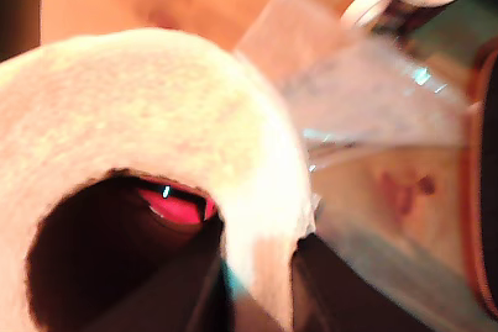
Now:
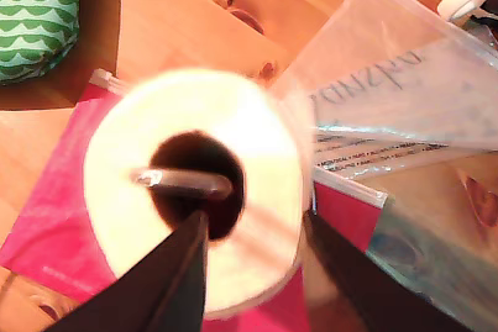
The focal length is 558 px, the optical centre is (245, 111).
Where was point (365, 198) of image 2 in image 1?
hidden
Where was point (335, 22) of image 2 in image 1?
[252, 34]
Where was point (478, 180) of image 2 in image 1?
[391, 174]
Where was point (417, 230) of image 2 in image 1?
[338, 224]
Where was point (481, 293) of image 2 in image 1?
[400, 279]
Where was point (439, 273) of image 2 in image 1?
[361, 263]
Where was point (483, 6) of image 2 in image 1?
[385, 14]
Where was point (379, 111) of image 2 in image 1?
[298, 115]
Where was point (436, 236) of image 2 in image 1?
[357, 229]
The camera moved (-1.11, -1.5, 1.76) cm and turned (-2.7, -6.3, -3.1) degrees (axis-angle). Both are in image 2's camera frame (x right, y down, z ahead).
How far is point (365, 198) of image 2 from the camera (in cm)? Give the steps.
In image 1: hidden, so can't triangulate
Depth ≈ 44.0 cm
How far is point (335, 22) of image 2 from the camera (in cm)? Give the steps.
In image 1: (252, 34)
Lens distortion: small
Without the rotation = (252, 34) rotated by (2.7, 6.3, 3.1) degrees = (319, 8)
Shift in x = 319 - 335 = -16 px
Pixels from centre = 319 - 245 = 74 px
Depth = (focal length * move right - pixels from centre * move ahead) / shift = (558 * (-1.11) - 74 * 1.76) / (-16) = (-619.38 - 130.24) / (-16) = -749.62 / (-16) = 46.9 cm
